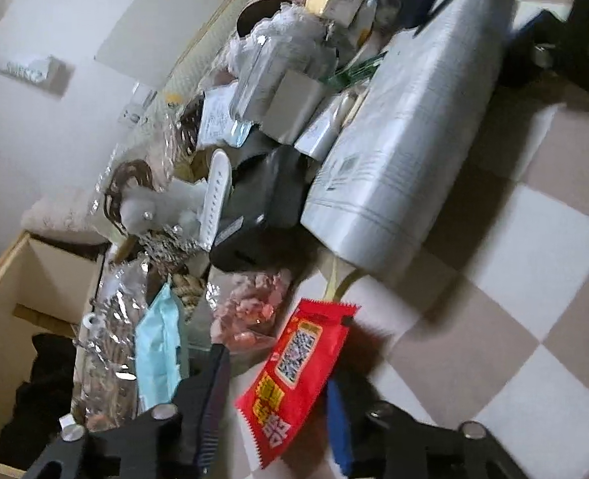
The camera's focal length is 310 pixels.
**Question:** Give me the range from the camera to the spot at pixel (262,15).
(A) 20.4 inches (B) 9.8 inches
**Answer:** (B)

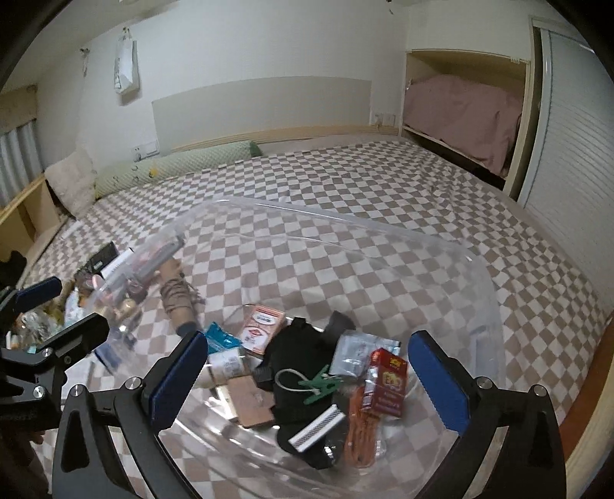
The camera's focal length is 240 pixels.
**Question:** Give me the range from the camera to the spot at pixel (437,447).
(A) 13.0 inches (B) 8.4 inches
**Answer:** (B)

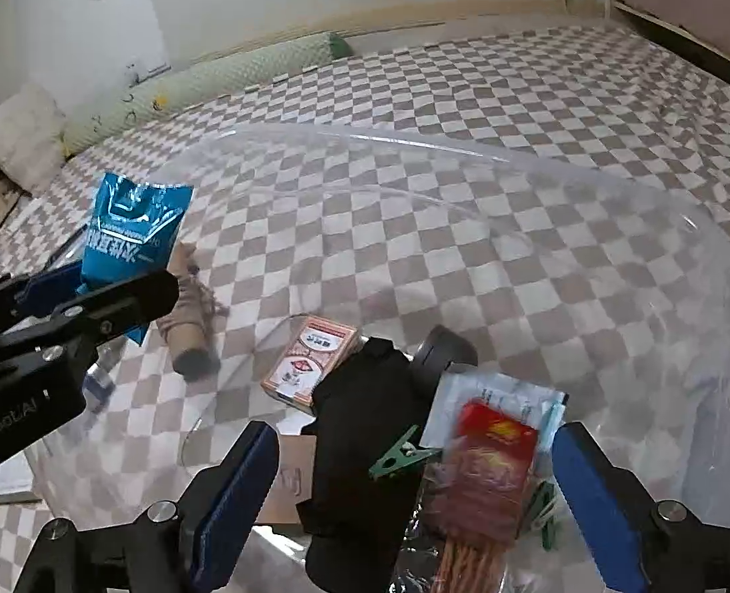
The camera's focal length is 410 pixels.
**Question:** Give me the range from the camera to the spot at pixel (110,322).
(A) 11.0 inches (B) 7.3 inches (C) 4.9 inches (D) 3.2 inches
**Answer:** (C)

